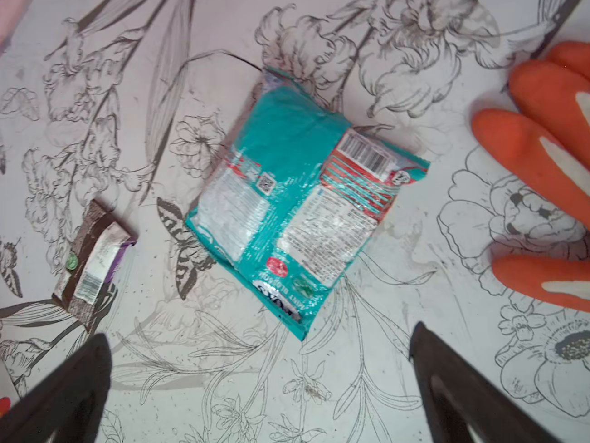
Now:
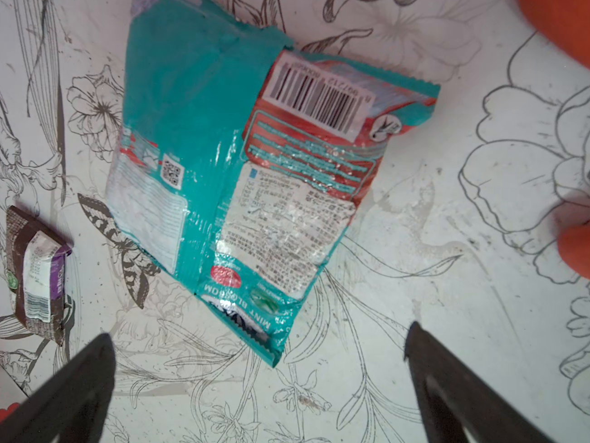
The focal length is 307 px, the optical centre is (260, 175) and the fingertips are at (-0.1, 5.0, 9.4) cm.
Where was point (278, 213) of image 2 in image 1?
[326, 223]
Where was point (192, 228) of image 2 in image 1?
[265, 226]
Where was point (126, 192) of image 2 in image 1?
[222, 194]
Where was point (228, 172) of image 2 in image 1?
[304, 188]
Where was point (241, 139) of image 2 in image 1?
[318, 169]
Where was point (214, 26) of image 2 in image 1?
[311, 106]
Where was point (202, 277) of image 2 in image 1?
[259, 265]
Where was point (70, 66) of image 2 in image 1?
[186, 108]
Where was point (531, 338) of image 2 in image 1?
[477, 335]
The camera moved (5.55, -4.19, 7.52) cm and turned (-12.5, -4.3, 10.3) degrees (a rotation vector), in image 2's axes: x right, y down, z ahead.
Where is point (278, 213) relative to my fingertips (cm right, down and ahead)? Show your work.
Same point in image 1: (326, 223)
Lens distortion: small
With the camera's turn undone = (326, 223) rotated by (12.5, 4.3, -10.3) degrees = (352, 141)
Shift in x = 352 - 278 = 74 px
Pixels from centre = 352 - 260 = 92 px
Depth = (focal length * move right - pixels from centre * move ahead) / shift = (307 * 5.55 - 92 * 7.52) / 74 = (1703.85 - 691.84) / 74 = 1012.01 / 74 = 13.7 cm
Right of the camera = (x - centre x) * depth / focal length = (278 - 260) * 13.7 / 307 = 0.8 cm
Down from the camera = (y - centre y) * depth / focal length = (213 - 175) * 13.7 / 307 = 1.7 cm
Offset = (right, down, depth) - fingertips = (0.8, 1.7, 13.7) - (-0.1, 5.0, 9.4) = (0.9, -3.3, 4.3) cm
Between the fingers? no
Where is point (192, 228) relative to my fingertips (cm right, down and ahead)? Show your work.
Same point in image 1: (265, 226)
Lens distortion: small
With the camera's turn undone = (265, 226) rotated by (12.5, 4.3, -10.3) degrees = (291, 155)
Shift in x = 291 - 192 = 99 px
Pixels from centre = 291 - 260 = 31 px
Depth = (focal length * move right - pixels from centre * move ahead) / shift = (307 * 5.55 - 31 * 7.52) / 99 = (1703.85 - 233.12) / 99 = 1470.73 / 99 = 14.9 cm
Right of the camera: about -3.3 cm
Down from the camera: about 2.4 cm
Offset = (right, down, depth) - fingertips = (-3.3, 2.4, 14.9) - (-0.1, 5.0, 9.4) = (-3.2, -2.6, 5.5) cm
Between the fingers? no
